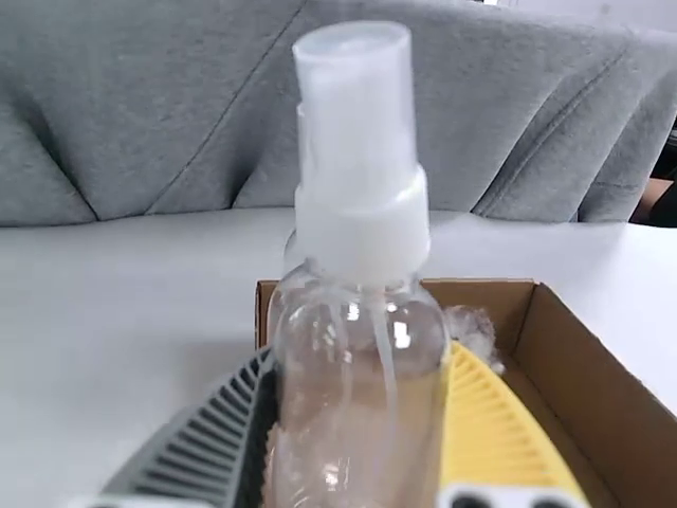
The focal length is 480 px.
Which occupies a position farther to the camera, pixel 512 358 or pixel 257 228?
pixel 257 228

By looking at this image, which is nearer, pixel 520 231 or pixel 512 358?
pixel 512 358

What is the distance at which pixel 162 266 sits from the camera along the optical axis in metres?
0.388

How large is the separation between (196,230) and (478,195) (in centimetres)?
27.7

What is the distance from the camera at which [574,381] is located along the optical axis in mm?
246

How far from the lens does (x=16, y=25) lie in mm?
312

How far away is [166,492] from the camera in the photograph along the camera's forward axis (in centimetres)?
7.8

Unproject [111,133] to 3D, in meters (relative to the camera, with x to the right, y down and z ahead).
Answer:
(-0.174, -0.094, 0.366)

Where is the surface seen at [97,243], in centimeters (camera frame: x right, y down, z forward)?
(-20.6, -1.1, 41.0)

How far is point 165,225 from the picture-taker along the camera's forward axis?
44.2 cm

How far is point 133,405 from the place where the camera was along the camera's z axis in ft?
0.830

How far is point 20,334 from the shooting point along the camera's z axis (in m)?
0.298

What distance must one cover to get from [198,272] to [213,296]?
3.9 cm

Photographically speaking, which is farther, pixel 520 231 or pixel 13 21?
pixel 520 231

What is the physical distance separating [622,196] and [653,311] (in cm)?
14.5

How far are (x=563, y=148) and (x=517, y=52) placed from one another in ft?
0.373

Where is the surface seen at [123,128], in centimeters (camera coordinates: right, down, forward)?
(-16.4, -9.8, 36.5)

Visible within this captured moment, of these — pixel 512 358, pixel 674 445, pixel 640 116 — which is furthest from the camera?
pixel 640 116

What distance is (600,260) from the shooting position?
0.428m

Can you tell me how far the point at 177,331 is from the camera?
1.030 feet

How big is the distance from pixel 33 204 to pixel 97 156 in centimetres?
6.8

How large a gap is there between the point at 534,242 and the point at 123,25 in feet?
1.252

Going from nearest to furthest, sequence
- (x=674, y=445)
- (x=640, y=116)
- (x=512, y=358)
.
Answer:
(x=674, y=445), (x=512, y=358), (x=640, y=116)
